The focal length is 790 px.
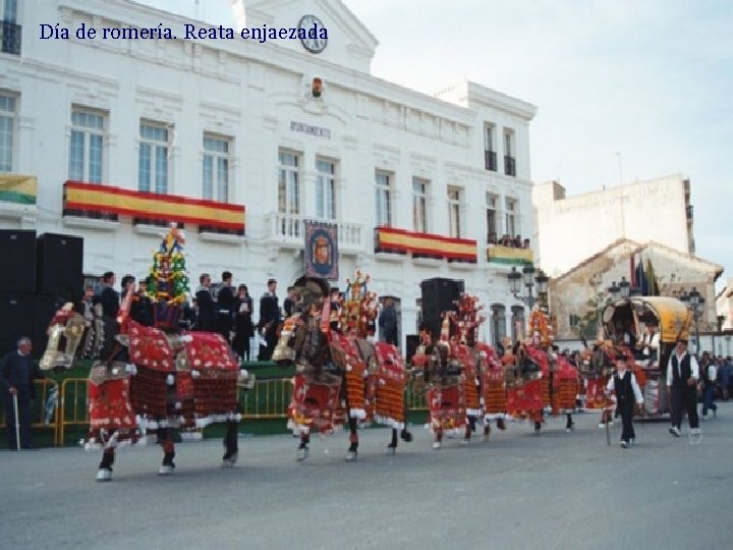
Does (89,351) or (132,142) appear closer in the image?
(89,351)

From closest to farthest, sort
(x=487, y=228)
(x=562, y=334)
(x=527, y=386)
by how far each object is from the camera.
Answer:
(x=527, y=386) → (x=487, y=228) → (x=562, y=334)

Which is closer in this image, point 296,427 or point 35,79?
point 296,427

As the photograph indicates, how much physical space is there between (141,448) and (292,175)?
15877 mm

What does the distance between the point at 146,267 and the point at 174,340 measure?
14.0m

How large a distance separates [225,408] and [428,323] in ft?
24.6

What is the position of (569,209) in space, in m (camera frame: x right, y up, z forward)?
(15.49, 5.01, 60.00)

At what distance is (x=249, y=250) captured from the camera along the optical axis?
2558cm

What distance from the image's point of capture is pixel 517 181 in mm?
36969

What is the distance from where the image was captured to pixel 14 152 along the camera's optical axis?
21547 mm

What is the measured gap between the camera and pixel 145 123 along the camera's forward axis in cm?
2433

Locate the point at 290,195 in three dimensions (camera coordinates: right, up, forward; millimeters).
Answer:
(-2685, 2829, 27844)

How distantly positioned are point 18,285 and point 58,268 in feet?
2.88

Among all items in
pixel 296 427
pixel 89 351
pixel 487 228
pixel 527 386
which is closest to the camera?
pixel 89 351

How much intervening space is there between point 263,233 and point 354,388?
1513 centimetres

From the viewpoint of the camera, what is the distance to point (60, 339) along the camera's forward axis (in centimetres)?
850

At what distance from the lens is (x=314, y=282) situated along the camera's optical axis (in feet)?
37.6

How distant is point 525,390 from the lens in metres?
16.6

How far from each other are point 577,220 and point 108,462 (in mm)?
54265

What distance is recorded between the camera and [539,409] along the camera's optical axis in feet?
54.3

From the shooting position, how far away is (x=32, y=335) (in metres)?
14.6

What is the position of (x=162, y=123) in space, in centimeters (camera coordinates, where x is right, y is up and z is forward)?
(-637, 472, 2456)

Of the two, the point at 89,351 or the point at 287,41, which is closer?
the point at 89,351
